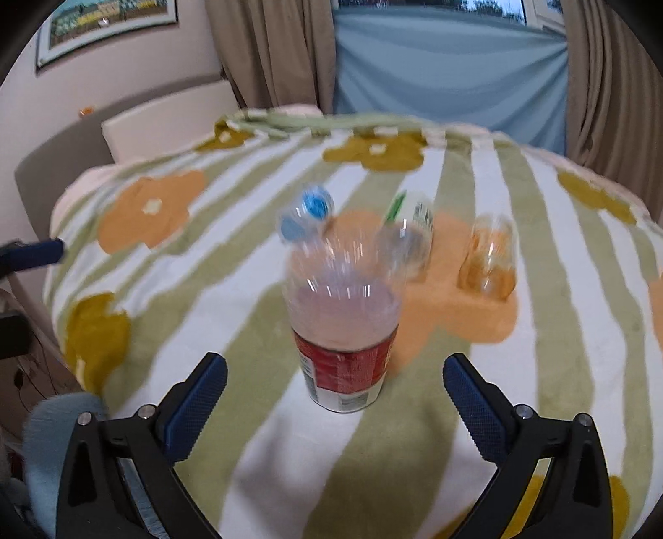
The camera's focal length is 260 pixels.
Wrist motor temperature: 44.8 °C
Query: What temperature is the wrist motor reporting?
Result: The wrist motor is reporting 44.8 °C.
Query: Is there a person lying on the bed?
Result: No, nobody is lying on the bed.
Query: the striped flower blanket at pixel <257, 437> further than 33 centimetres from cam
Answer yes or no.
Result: no
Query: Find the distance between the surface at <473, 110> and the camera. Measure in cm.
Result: around 81.7 centimetres
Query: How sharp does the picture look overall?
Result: The picture is a bit soft and hazy, with some blur around the clear objects.
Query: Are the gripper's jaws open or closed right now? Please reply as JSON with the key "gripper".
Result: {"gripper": "open"}
